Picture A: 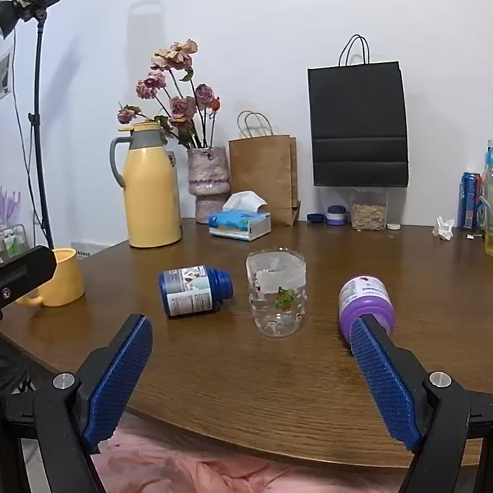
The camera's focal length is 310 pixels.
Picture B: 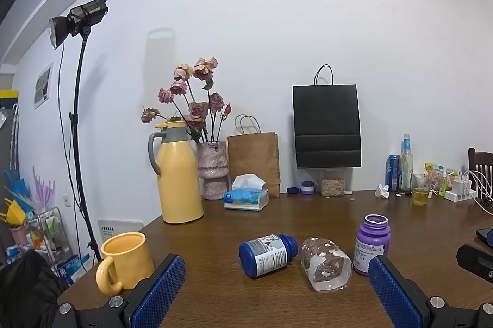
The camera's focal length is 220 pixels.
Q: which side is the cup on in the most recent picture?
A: Right.
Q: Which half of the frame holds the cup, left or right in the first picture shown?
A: Left.
